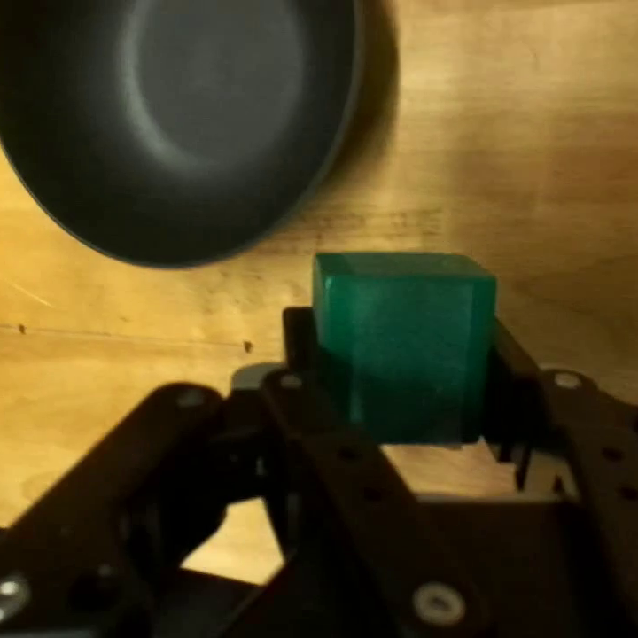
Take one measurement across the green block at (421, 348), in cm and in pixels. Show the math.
Actual size ≈ 3.8 cm
Endpoints: (316, 347), (490, 350)
Apparent size = √((490 − 316)² + (350 − 347)²) = 174 px
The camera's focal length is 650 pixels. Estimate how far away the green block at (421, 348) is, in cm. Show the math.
Depth = focal length × actual size ÷ apparent size = 650 × 3.8 ÷ 174 = 14.2 cm
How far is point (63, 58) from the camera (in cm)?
32.8
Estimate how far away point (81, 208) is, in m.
0.320
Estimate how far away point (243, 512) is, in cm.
37.8
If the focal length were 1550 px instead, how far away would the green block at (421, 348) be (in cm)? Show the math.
Depth = focal length × actual size ÷ apparent size = 1550 × 3.8 ÷ 174 = 33.9 cm
